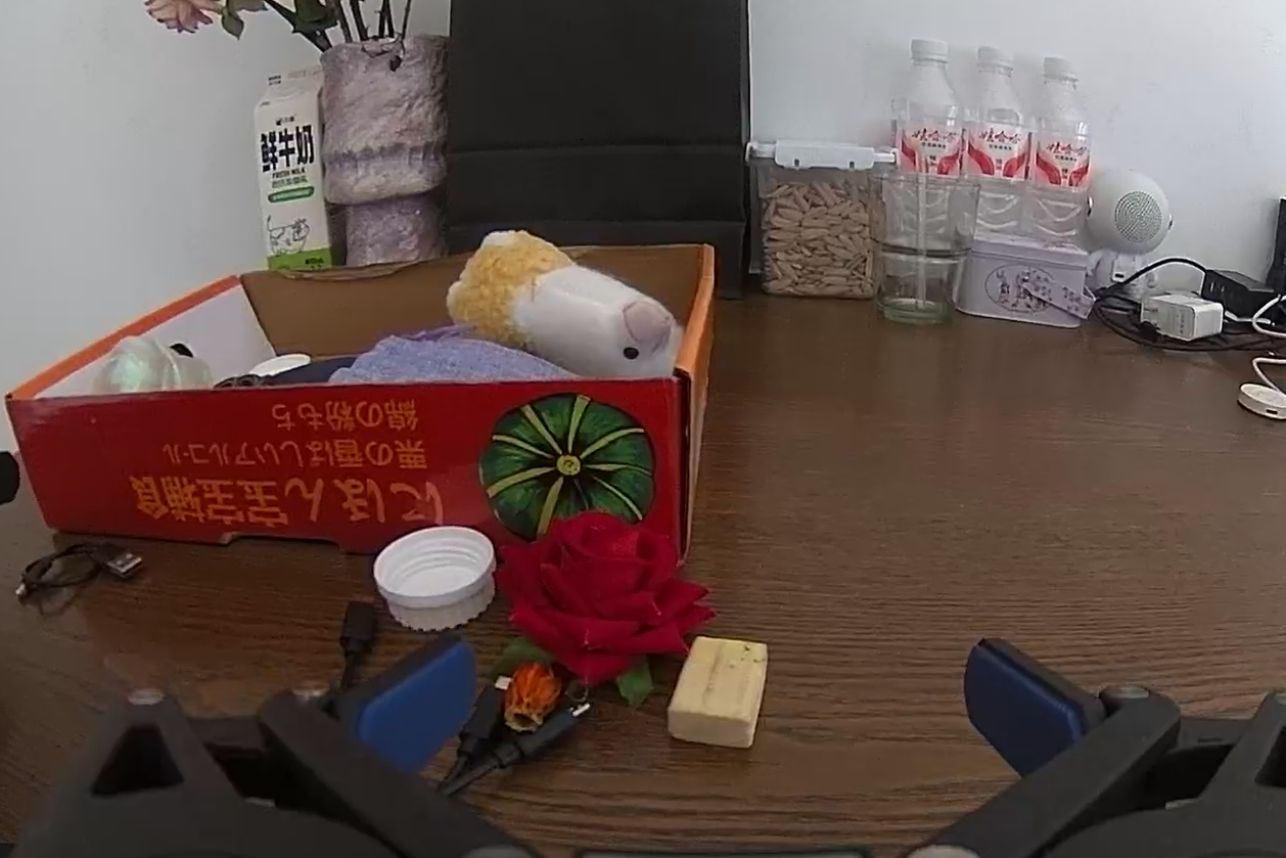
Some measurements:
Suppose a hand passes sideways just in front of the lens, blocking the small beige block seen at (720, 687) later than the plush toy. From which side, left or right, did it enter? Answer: Left.
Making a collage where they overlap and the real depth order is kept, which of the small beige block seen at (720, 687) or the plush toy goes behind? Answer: The plush toy.
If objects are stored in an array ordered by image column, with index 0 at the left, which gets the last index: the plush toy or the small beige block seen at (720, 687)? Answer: The small beige block.
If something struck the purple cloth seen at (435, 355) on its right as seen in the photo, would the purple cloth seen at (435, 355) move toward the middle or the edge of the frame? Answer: The edge.
